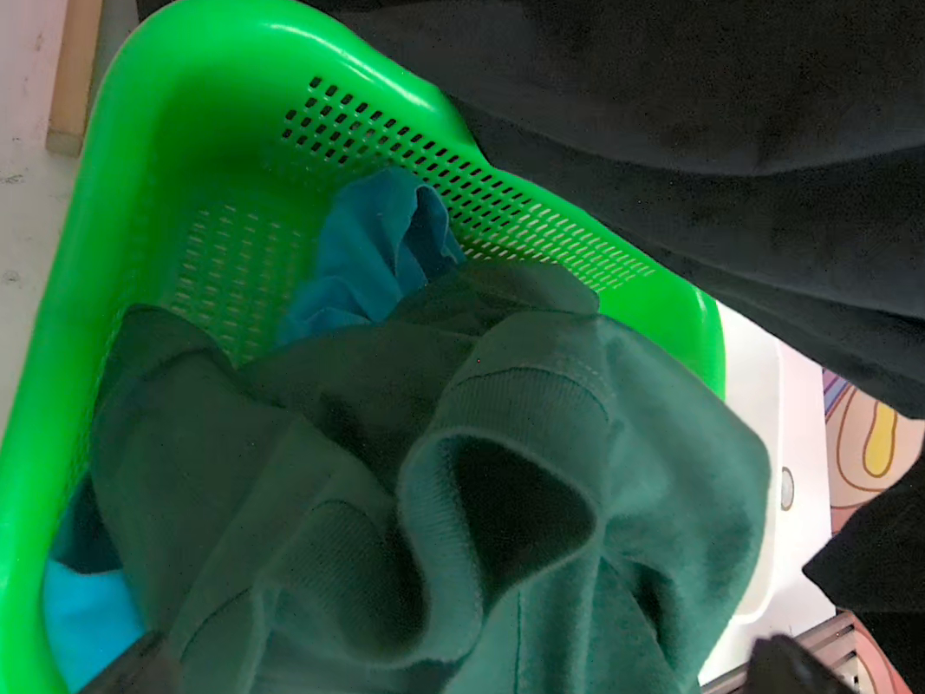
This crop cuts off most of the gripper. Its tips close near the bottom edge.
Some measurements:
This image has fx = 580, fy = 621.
Moving straight along its axis, the tool tip reaches the level of the green plastic basket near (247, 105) after 19.3 centimetres.
The lateral shift required before the jaws line up with the green plastic basket is 8.6 centimetres to the left.
In tool coordinates, the vertical delta from the gripper's pointing axis to the green plastic basket is 6.0 centimetres up.
